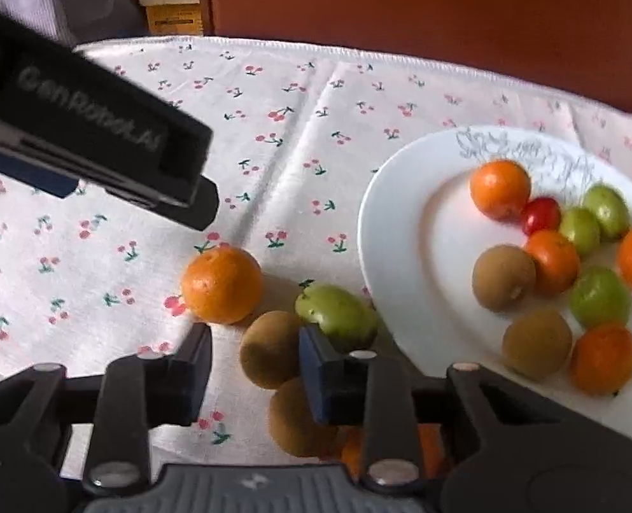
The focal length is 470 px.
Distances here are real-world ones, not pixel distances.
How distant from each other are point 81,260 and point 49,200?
5.9 centimetres

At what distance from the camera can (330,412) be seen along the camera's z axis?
0.10m

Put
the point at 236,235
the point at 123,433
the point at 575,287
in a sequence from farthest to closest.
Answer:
the point at 236,235, the point at 575,287, the point at 123,433

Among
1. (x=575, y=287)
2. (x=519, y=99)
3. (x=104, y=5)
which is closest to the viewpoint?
(x=575, y=287)

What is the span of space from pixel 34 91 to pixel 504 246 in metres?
0.19

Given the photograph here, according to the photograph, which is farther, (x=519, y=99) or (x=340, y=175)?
(x=519, y=99)

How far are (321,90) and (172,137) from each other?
246 mm

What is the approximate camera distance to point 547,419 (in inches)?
2.81

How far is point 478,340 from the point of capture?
193 mm

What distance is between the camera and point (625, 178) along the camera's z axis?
10.15 inches

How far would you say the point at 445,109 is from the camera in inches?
12.49

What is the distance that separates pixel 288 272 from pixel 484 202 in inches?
4.17

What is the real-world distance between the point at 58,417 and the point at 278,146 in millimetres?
233

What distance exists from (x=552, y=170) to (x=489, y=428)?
244mm

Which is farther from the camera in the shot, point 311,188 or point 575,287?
point 311,188

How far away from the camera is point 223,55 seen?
1.179 feet

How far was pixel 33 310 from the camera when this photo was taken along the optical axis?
0.20 m

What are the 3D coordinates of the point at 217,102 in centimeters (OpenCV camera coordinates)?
(-6.8, -10.9, 31.7)

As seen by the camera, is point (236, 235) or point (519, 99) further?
point (519, 99)

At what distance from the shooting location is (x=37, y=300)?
20.0cm

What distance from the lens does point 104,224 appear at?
0.773ft

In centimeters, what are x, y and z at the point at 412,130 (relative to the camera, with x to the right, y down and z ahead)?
(6.5, -8.1, 29.8)

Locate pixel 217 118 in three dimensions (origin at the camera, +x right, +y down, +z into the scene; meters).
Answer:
(-0.065, -0.093, 0.305)
